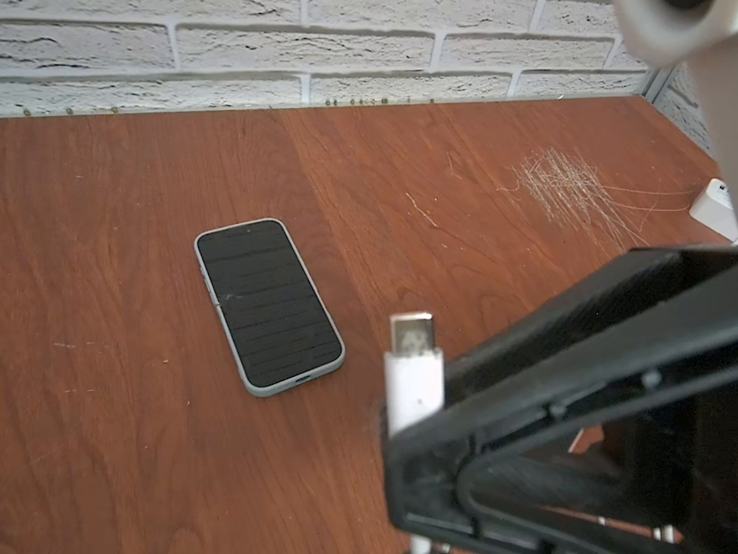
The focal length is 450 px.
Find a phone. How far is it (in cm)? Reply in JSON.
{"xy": [276, 322], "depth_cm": 33.3}
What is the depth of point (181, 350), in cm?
31.2
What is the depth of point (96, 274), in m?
0.33
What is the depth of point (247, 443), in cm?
28.5
